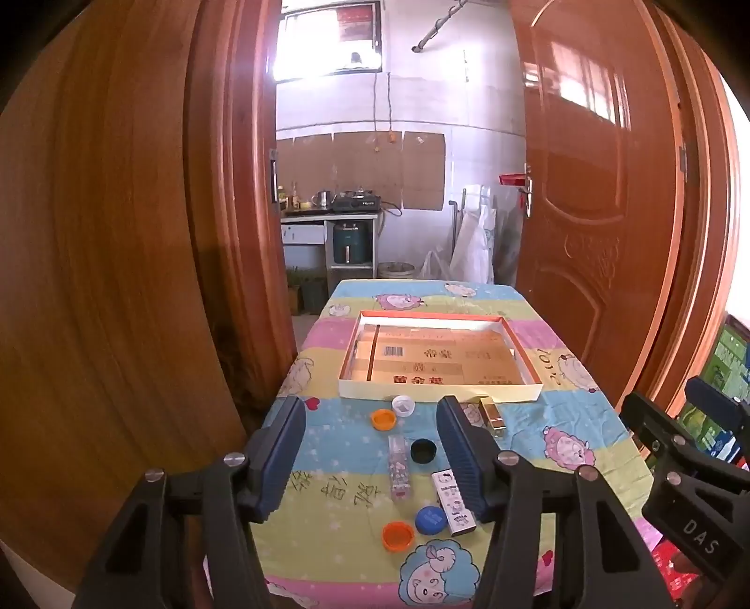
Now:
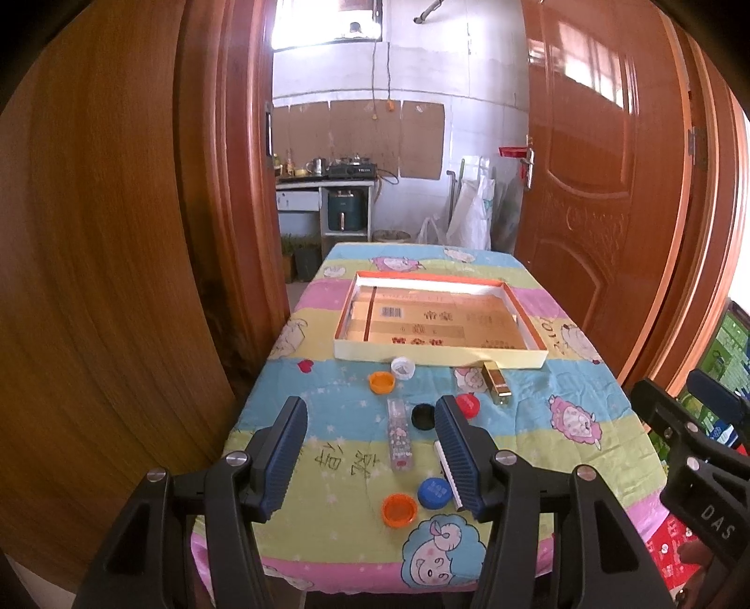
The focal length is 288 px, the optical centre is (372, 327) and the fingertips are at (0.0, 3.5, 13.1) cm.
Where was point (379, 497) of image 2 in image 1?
[380, 525]
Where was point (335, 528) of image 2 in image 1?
[339, 551]
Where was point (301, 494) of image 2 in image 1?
[308, 520]
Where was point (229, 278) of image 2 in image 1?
[238, 319]
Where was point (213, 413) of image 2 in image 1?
[222, 444]
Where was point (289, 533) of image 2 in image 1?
[297, 554]
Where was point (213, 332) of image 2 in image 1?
[225, 372]
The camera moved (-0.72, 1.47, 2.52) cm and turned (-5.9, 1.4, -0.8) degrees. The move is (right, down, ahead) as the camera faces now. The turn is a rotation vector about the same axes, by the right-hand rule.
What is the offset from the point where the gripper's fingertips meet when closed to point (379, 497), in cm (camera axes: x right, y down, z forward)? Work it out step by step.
Same point in image 1: (380, 525)
Lens distortion: too large to triangulate
Depth: about 22.4 cm
Right of the camera: about 0.6 cm
Down from the camera: about 15.2 cm
From the fingertips = (right, down, depth) - fingertips = (0.6, 15.2, 22.4) - (0.0, 3.5, 13.1) = (0.6, 11.7, 9.3) cm
Between the fingers? no
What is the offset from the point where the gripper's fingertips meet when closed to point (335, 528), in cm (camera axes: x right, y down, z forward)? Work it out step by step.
Same point in image 1: (339, 551)
Lens distortion: too large to triangulate
Depth: about 19.8 cm
Right of the camera: about -3.1 cm
Down from the camera: about 16.9 cm
From the fingertips = (right, down, depth) - fingertips = (-3.1, 16.9, 19.8) - (0.0, 3.5, 13.1) = (-3.1, 13.4, 6.7) cm
Between the fingers? no
